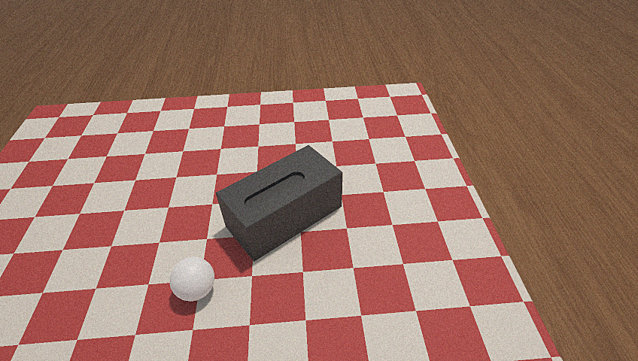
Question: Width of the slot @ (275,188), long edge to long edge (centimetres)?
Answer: 1.7

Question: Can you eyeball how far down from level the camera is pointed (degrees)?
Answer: 45

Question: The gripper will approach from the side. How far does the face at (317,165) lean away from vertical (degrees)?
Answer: 90

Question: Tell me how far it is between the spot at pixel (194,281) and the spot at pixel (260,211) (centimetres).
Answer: 8.7

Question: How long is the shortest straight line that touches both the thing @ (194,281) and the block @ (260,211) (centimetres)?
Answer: 4.0

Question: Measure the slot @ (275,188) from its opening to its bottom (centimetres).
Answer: 0.5

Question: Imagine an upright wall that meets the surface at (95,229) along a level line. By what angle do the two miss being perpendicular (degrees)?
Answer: 0

